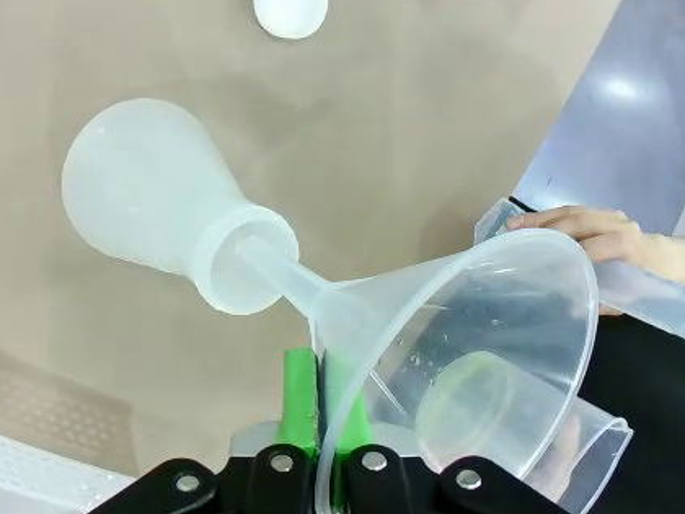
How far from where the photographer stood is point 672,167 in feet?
9.882

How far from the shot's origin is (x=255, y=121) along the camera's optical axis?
16.16 inches

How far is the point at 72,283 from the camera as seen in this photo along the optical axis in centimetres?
36.8

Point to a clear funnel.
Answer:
(486, 317)

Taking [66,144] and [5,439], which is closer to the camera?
[66,144]

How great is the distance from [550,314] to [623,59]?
8.621 feet

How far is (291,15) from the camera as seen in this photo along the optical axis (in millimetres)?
392

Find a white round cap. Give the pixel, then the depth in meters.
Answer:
(291,0), 0.388 meters

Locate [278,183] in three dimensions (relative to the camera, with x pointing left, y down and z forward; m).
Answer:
(0.048, -0.055, 0.439)

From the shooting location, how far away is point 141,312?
0.406 metres

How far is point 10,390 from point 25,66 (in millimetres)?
221

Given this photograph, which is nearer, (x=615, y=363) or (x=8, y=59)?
(x=8, y=59)

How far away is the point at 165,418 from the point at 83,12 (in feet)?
1.015

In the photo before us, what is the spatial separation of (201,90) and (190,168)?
0.111 meters

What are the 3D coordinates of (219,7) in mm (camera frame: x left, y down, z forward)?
(80, -166, 365)

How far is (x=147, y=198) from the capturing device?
0.286 m

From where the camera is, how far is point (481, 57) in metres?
0.521

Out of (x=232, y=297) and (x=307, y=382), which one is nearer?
(x=307, y=382)

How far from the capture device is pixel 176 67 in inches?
14.29

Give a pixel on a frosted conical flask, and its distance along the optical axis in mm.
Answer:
(149, 201), 282 mm
